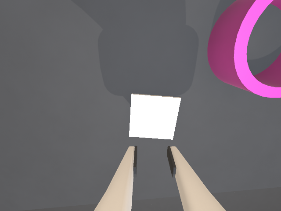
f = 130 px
If I'm looking through this camera, how far away is the tile at pixel <153, 116> in centimeters? Tell me briefly. Answer: 18.1 centimeters from the camera.
does point <6, 159> sit further than 10 centimeters away from the lens Answer: yes
I need to know which is nearer the camera, point <207, 145> or point <209, 40>. Tell me briefly. Answer: It's point <209, 40>.
What distance separates point <230, 109> from the camera in centimeters? Tell me briefly. Answer: I'd estimate 18.0 centimeters.
From the camera's point of view, how much farther is point <134, 207> than point <164, 13> in centimeters? Tell me briefly. Answer: About 111.7 centimeters.
How far is point <230, 109> to the tile at pixel <153, 116> in centimeters? Tell me briefly. Answer: About 10.3 centimeters.
Tell me the distance from the viewpoint to point <103, 52>. Give it in centimeters. Tell me briefly. Answer: About 15.5 centimeters.
